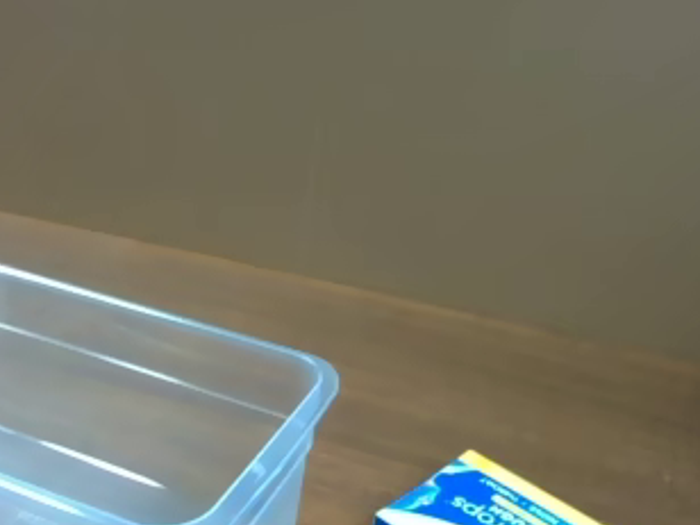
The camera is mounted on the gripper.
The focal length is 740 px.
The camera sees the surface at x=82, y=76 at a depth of 650 mm.
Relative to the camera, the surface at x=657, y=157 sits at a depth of 547 mm.
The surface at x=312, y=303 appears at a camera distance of 615 mm.
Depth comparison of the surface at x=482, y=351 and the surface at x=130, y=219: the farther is the surface at x=130, y=219.
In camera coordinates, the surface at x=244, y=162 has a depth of 639 mm.
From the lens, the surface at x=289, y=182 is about 635 mm away.
